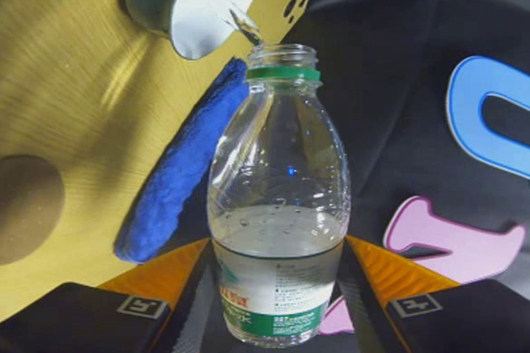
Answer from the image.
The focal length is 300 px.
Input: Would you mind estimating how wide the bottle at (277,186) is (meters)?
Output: 0.058
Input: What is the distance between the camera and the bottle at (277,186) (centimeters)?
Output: 10.9
